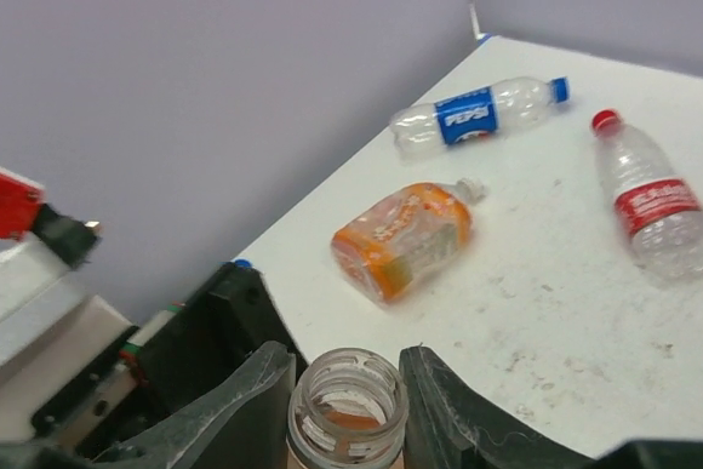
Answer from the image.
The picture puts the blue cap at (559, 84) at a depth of 67.2 centimeters.
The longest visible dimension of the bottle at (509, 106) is 23.2 centimeters.
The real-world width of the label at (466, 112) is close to 7.5 centimeters.
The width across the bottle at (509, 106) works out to 5.6 centimeters.
